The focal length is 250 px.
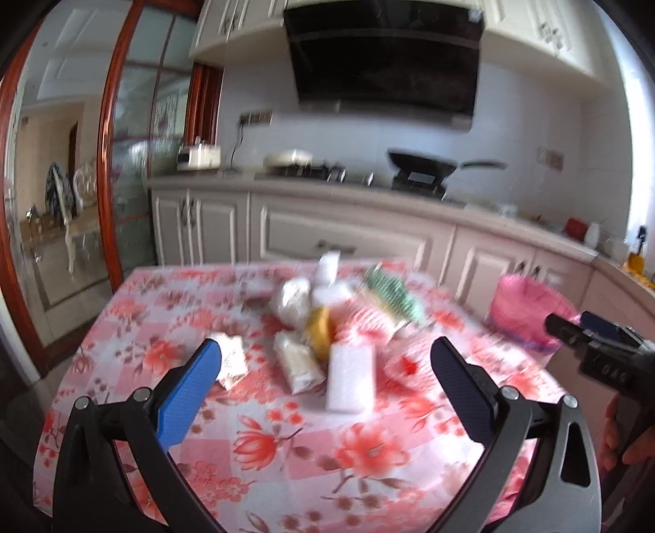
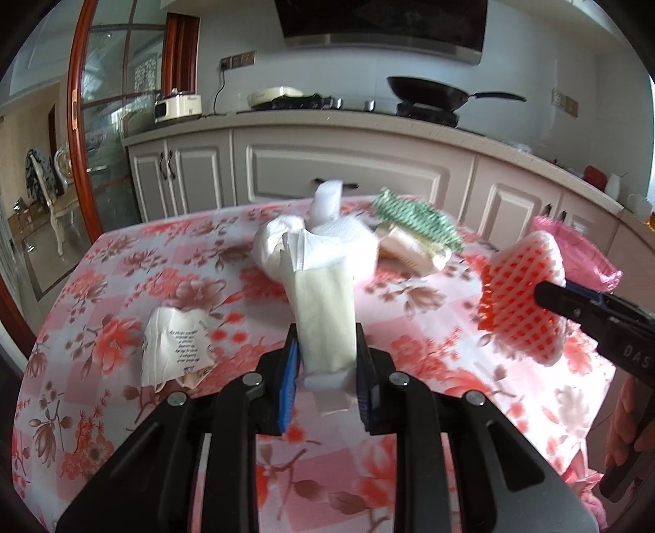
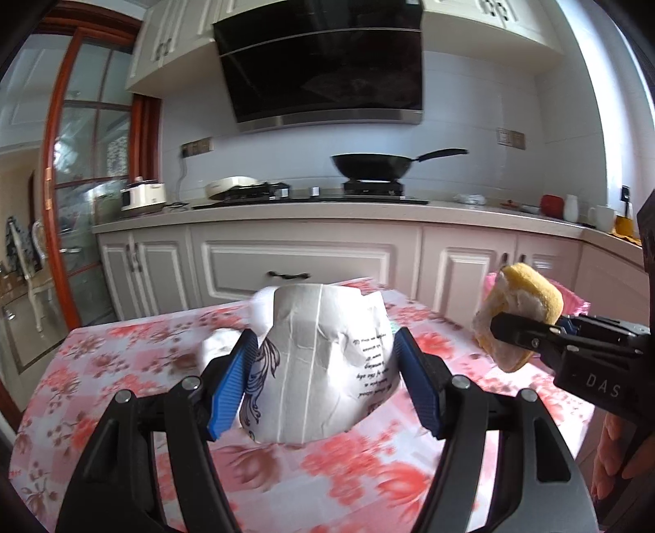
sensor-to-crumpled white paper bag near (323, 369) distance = 0.086 m
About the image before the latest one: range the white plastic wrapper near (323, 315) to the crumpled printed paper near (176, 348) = 0.131 m
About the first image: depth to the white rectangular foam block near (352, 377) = 0.274 m
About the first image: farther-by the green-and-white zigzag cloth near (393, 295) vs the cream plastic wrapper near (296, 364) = 0.098 m
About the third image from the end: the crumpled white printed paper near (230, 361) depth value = 0.280 m
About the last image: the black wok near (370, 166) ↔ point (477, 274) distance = 0.480 m
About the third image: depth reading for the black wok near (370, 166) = 0.780 m
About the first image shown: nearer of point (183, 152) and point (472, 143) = Point (472, 143)
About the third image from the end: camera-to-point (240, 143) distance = 1.474 m
